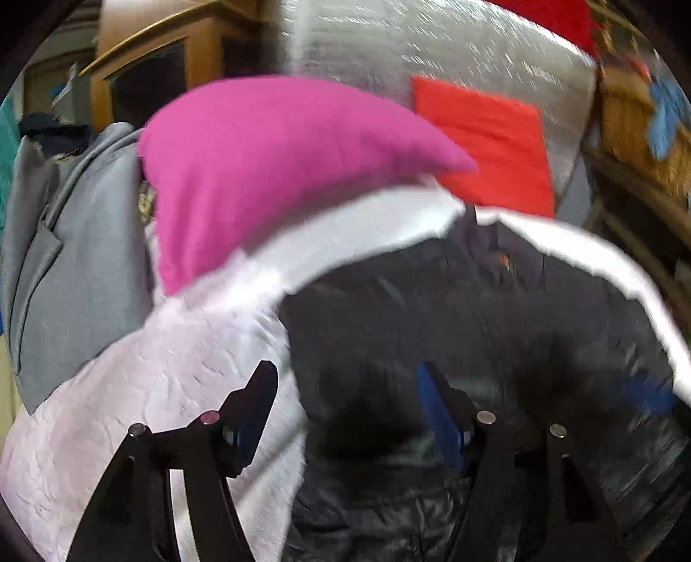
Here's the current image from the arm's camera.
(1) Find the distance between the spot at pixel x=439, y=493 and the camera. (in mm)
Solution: Estimated at 107 mm.
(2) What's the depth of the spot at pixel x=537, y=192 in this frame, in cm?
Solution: It's about 49 cm away.
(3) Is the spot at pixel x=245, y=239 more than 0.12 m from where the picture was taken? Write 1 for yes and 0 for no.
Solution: 1
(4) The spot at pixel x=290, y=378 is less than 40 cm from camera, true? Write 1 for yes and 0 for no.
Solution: 1
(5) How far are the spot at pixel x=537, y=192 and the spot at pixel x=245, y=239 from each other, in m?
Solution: They're about 0.66 m apart.
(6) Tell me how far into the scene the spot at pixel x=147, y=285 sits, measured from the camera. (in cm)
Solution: 25 cm, roughly.
